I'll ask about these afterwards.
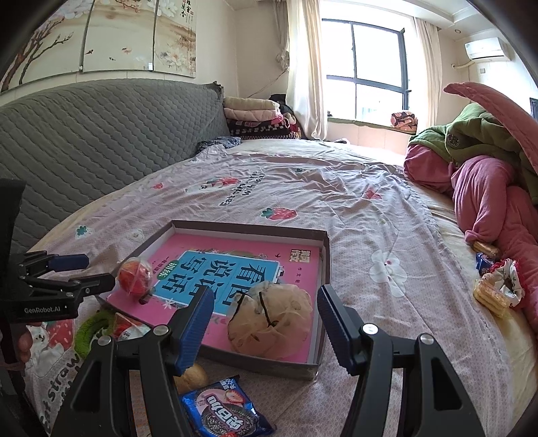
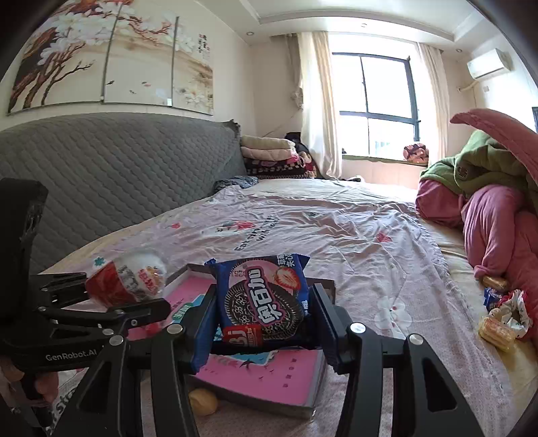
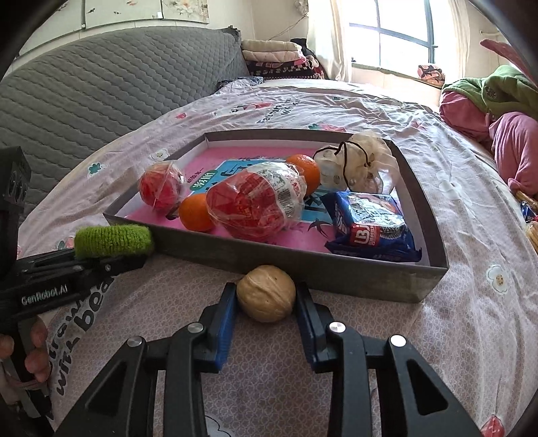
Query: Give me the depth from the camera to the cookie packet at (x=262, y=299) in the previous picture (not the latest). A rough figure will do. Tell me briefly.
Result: Around 10 cm.
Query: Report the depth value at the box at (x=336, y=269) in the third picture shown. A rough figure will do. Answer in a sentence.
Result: That's 11 cm.
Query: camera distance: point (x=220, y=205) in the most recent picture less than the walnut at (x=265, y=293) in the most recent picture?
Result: No.
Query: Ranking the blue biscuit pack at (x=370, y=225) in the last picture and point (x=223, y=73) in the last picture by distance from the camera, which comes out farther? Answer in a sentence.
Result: I think point (x=223, y=73) in the last picture.
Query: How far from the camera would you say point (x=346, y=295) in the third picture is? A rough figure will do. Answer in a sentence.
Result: Point (x=346, y=295) in the third picture sits about 12 cm away.
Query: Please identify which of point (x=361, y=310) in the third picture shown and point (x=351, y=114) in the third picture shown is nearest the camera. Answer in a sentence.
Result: Point (x=361, y=310) in the third picture shown is the nearer one.
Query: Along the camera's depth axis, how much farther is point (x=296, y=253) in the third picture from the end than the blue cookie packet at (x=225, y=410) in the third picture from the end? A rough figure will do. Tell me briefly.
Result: Roughly 21 cm.
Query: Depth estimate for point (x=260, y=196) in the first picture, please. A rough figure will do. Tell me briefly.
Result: 53 cm or so.
